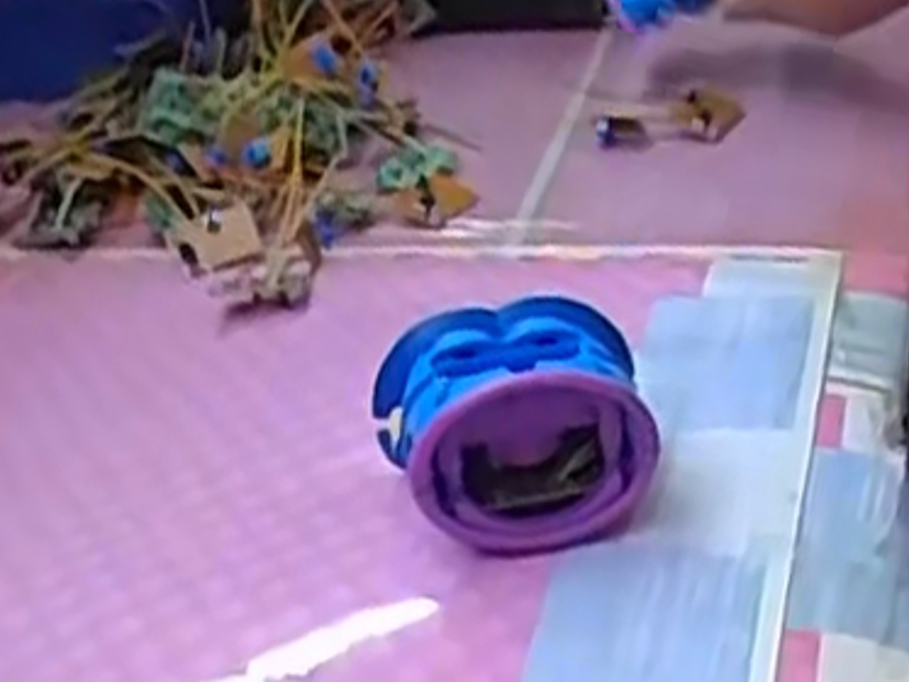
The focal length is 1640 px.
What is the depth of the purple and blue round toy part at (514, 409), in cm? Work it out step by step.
Edge pixels: (374, 425), (656, 425)
Physical span: about 9.9 cm
Span in pixels = 656 - 374 = 282 px
Distance = focal length * physical span / span in pixels = 1640 * 9.9 / 282 = 57.6 cm
